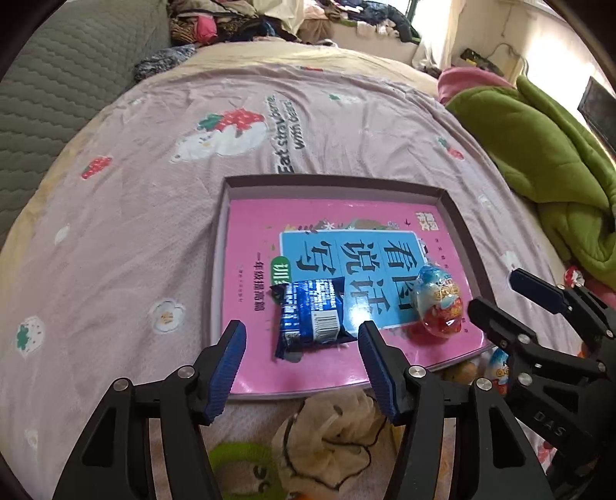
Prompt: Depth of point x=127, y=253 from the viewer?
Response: 21.2 centimeters

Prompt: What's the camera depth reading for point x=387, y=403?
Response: 7.0 centimeters

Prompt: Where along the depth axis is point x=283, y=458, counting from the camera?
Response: 9.8 centimeters

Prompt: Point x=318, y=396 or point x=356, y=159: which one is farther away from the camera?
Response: point x=356, y=159

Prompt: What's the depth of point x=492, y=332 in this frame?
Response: 10.0 centimeters

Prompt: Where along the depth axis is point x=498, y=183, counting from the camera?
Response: 36.3 centimeters

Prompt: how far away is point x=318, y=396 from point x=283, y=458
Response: 5.0 centimeters

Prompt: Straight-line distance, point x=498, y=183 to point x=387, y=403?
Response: 53.7 centimeters

